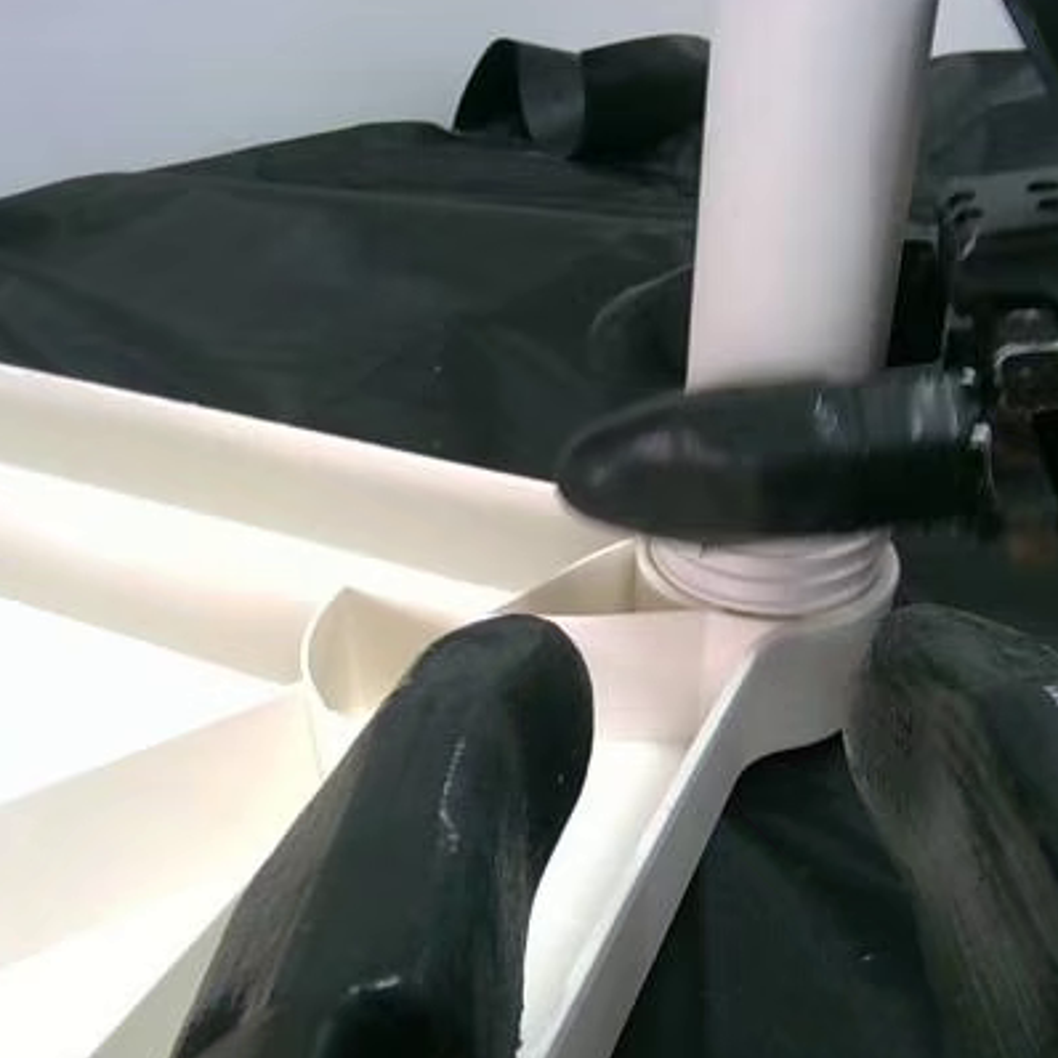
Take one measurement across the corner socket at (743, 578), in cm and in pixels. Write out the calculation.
Actual size ≈ 4.8 cm
Edges: (648, 582), (897, 573)
Size in the image = √((897 − 648)² + (582 − 573)²) = 249 px
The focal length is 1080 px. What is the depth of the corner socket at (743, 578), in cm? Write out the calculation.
Depth = focal length × actual size ÷ size in the image = 1080 × 4.8 ÷ 249 = 20.8 cm
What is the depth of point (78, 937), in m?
0.19
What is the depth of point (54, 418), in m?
0.27
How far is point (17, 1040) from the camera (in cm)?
17.6
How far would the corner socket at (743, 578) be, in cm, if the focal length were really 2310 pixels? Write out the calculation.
Depth = focal length × actual size ÷ size in the image = 2310 × 4.8 ÷ 249 = 44.5 cm
